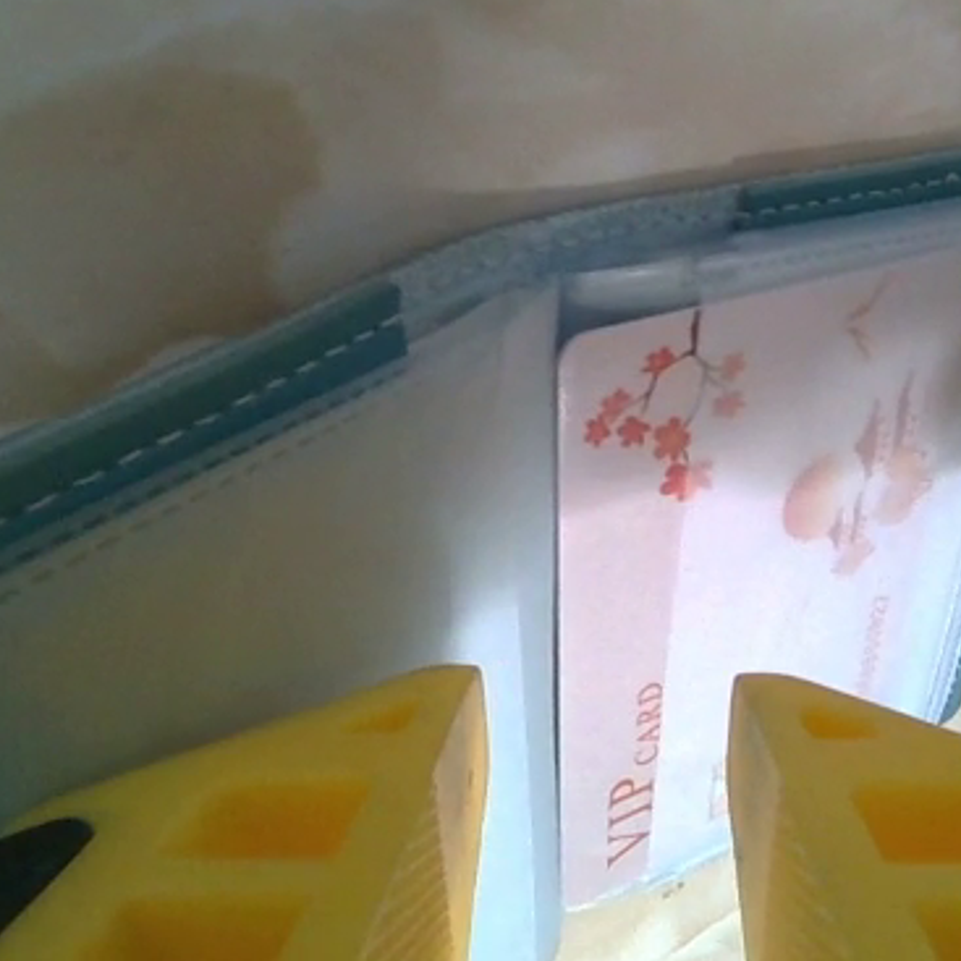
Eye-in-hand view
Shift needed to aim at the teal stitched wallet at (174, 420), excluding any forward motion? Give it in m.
0.032 left, 0.034 up
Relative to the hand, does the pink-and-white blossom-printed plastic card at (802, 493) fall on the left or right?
right
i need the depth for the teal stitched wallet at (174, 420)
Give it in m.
0.076
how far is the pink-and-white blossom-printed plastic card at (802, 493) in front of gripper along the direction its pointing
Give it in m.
0.037
